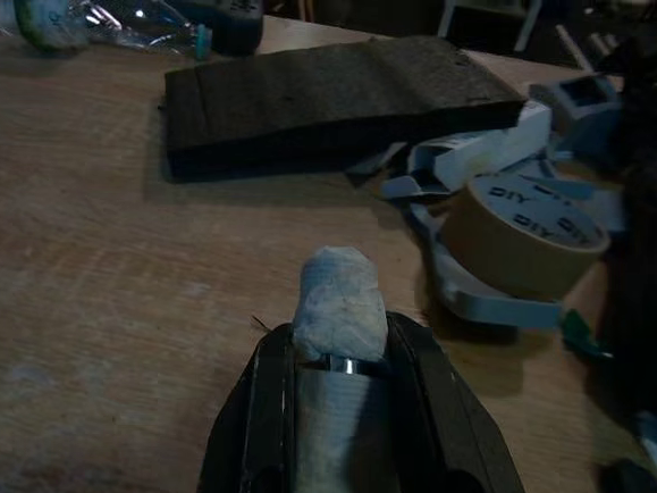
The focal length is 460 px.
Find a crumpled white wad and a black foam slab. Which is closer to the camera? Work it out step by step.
Crumpled white wad: pixel (338, 305), depth ≈ 9.9 cm
Black foam slab: pixel (328, 101), depth ≈ 29.2 cm
Depths: 9.9 < 29.2
Closer: crumpled white wad
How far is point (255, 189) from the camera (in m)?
0.285
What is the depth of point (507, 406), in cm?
18.8
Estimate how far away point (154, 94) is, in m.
0.370
